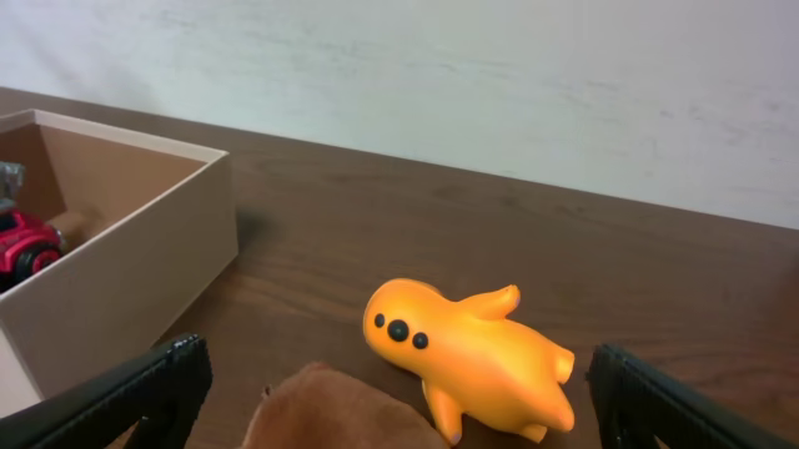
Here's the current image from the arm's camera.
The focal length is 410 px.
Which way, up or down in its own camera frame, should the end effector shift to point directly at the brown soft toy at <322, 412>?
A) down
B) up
A)
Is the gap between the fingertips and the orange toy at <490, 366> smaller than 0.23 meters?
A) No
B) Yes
B)
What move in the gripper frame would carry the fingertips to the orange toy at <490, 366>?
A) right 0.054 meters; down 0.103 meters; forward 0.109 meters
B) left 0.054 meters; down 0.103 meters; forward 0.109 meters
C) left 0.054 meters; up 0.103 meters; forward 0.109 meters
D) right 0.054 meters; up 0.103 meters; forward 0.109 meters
A)
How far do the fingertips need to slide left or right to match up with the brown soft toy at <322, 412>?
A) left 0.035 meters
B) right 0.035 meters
A)
